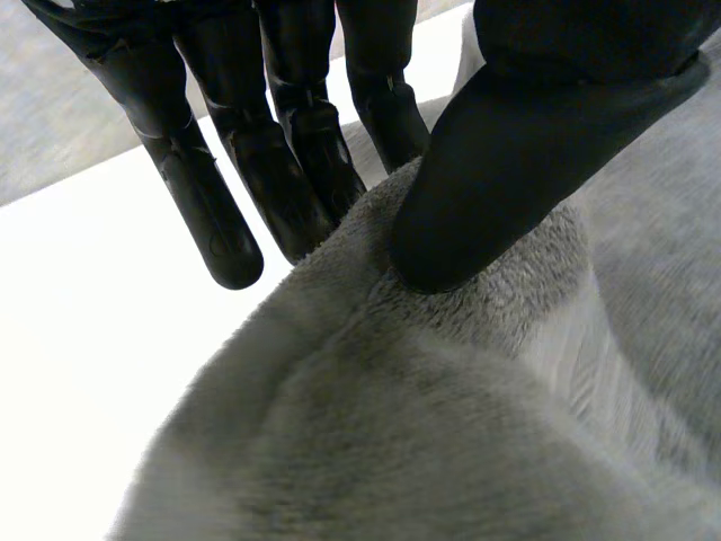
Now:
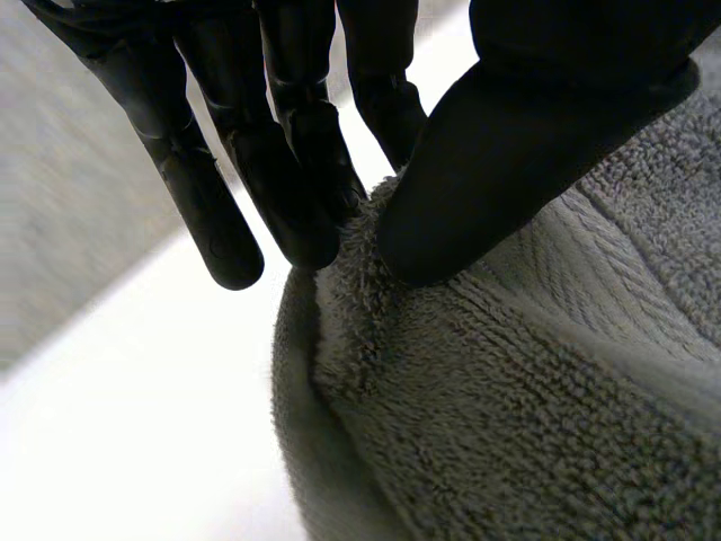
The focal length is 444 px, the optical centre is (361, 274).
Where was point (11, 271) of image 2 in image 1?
out of view
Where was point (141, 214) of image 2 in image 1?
[63, 140]
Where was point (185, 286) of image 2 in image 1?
[80, 211]
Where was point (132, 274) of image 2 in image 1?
[42, 191]
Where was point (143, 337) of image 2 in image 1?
[30, 244]
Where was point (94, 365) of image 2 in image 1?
out of view
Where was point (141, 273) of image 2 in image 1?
[50, 192]
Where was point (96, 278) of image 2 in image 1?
[5, 187]
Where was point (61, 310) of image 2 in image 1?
out of view
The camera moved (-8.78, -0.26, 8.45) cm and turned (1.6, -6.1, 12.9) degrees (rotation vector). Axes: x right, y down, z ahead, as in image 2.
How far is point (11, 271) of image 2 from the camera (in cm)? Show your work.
Match in image 1: out of view, so can't triangulate
Depth by eye ≈ 45.9 cm
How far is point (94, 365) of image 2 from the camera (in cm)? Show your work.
Match in image 1: out of view, so can't triangulate
Depth by eye ≈ 37.8 cm
